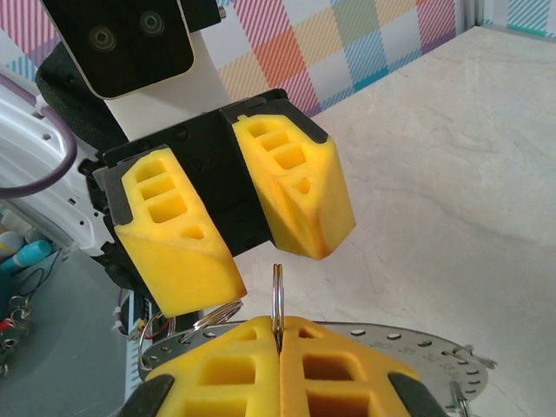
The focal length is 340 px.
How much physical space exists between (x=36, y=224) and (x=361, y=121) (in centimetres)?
68.2

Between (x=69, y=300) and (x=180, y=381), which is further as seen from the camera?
(x=69, y=300)

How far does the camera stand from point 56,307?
0.62m

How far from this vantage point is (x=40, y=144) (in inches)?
10.79

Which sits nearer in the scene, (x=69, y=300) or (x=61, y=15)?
(x=61, y=15)

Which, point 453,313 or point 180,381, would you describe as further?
point 453,313

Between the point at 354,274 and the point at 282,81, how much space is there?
459mm

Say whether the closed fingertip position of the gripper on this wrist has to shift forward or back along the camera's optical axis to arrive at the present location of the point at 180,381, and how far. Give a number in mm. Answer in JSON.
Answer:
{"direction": "back", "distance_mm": 31}

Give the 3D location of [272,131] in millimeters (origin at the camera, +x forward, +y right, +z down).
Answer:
(124, -1, -28)

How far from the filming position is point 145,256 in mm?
94

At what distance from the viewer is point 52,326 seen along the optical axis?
0.59 metres

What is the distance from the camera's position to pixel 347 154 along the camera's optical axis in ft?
1.94

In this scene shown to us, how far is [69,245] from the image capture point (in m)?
0.74

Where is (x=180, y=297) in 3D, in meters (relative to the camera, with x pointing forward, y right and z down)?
(0.097, -0.027, 0.025)

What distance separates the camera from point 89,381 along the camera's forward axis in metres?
0.48

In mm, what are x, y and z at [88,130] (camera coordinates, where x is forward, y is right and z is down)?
(202, -111, -47)

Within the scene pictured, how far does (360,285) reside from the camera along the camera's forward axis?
0.41 m

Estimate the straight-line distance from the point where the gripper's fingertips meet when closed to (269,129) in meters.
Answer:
0.08

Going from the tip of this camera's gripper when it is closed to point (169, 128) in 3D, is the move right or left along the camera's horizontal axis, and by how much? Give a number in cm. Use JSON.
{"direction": "left", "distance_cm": 4.5}

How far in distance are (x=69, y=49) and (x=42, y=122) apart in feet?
0.64

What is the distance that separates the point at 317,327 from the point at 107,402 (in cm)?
48.9

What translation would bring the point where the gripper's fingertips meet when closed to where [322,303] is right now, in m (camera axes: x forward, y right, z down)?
(0.325, 0.058, 0.080)

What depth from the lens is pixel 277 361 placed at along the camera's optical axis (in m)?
0.07

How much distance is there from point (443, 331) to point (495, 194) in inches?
7.69

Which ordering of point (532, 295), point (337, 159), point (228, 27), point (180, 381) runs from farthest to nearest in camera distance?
point (228, 27)
point (532, 295)
point (337, 159)
point (180, 381)

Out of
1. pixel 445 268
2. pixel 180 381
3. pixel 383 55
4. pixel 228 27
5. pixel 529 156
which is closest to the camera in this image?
pixel 180 381

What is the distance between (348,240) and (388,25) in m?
0.51
